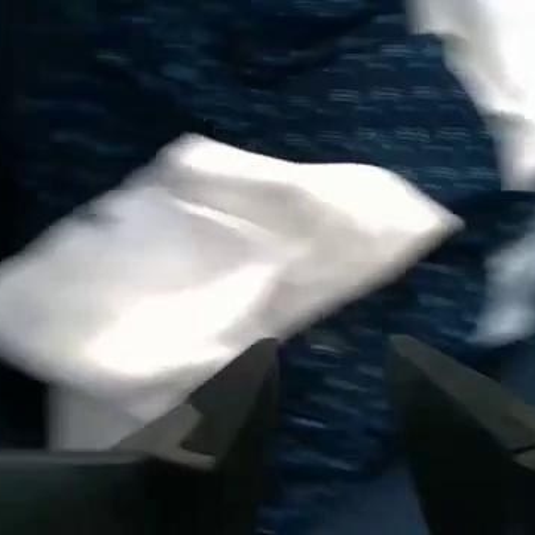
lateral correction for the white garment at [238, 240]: Left
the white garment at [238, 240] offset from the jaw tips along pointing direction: 8.8 cm
